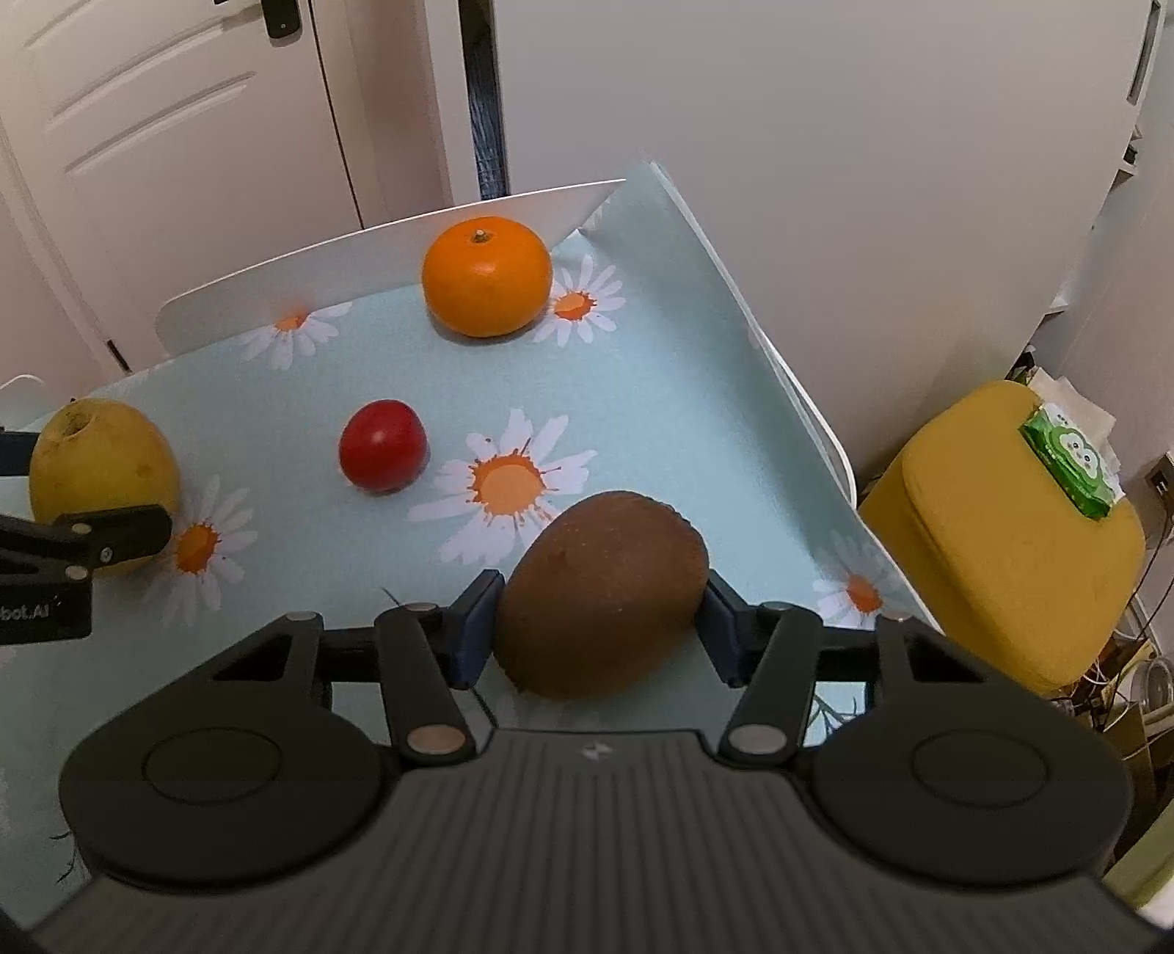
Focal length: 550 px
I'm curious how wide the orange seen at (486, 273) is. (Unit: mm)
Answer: 57
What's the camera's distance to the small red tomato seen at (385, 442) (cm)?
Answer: 18.0
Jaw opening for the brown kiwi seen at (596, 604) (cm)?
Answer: 5.7
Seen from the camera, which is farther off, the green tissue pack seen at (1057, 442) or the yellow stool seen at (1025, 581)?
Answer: green tissue pack
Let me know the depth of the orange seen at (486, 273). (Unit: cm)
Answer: 21.8
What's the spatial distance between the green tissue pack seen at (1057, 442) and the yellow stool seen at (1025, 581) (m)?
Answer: 0.237
